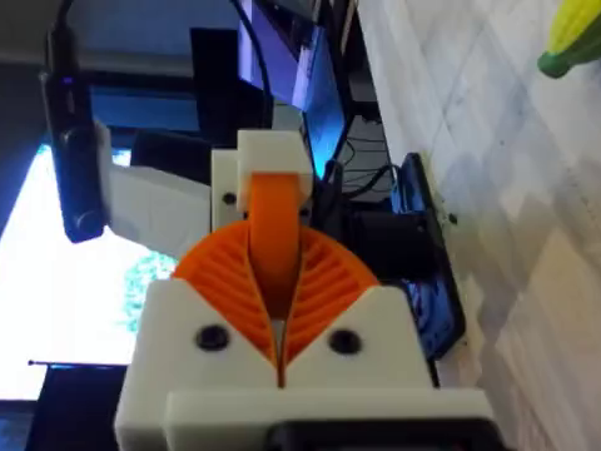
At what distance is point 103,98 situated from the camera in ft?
11.637

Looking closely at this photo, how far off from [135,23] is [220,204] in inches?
143.67

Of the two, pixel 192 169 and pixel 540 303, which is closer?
pixel 540 303

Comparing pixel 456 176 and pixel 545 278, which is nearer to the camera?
pixel 545 278

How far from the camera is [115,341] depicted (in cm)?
258.1

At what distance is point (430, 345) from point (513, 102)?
212mm

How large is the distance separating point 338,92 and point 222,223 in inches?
26.71

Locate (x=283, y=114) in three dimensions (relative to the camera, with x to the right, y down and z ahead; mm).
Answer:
(-80, -510, 2096)

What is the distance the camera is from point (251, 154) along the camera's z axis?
21.8 centimetres

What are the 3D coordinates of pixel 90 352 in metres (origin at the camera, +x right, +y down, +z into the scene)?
(-1.175, 0.713, 2.504)

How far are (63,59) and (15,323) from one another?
269.7cm

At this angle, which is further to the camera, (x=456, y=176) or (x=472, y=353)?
(x=456, y=176)

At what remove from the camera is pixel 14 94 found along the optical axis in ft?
10.927

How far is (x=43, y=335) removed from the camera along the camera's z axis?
2.475 m

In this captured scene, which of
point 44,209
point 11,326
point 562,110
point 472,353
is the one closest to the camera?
point 562,110

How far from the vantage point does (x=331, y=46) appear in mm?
939

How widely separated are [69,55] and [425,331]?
0.355 meters

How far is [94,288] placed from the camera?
271.1 cm

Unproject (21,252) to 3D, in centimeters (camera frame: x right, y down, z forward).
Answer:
(-170.3, 16.5, 270.0)

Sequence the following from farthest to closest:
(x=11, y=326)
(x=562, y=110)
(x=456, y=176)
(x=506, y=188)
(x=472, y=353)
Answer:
(x=11, y=326)
(x=456, y=176)
(x=472, y=353)
(x=506, y=188)
(x=562, y=110)

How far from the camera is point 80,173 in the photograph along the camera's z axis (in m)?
0.306

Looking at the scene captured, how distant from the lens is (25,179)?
2.938m
